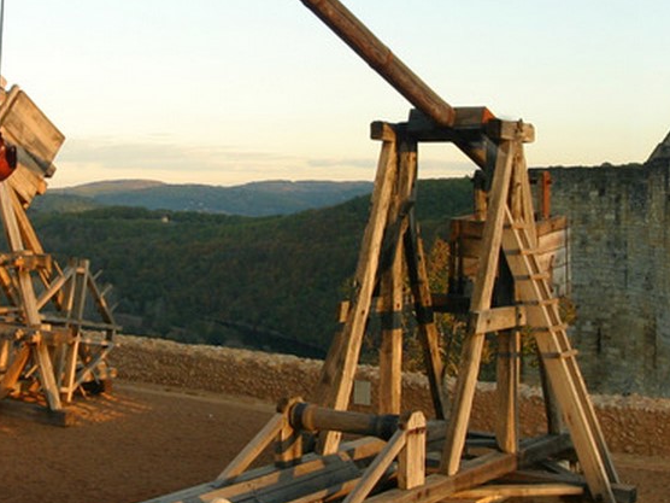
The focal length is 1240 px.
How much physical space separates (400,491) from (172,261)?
50.5 metres

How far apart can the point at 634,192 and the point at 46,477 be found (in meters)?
13.8

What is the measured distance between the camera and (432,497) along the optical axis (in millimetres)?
7264

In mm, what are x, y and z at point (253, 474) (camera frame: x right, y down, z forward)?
(-433, 1239, 7127)

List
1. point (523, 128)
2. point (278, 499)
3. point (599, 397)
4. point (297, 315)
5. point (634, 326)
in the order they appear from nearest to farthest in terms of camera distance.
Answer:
point (278, 499) → point (523, 128) → point (599, 397) → point (634, 326) → point (297, 315)

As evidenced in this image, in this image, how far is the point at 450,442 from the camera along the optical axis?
7.58 metres

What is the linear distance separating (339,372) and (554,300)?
1496mm

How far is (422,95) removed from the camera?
310 inches

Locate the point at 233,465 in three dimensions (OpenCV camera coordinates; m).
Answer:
(-0.55, 1.19, 7.18)

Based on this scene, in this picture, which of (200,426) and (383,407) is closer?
(383,407)

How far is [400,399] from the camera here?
10.3 meters

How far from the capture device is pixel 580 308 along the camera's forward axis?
71.8ft

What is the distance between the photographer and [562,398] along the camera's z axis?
312 inches

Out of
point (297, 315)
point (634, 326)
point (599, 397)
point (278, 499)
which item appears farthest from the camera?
point (297, 315)

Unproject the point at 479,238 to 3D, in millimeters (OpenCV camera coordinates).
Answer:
(995, -93, 8395)

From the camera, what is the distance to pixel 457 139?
8068 mm

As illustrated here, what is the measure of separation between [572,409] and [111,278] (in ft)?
164

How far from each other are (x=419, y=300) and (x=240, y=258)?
46555mm

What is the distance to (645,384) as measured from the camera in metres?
20.1

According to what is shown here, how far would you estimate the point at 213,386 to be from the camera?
41.0 feet

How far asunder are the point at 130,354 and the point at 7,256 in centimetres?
216

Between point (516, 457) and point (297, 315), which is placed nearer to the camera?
point (516, 457)
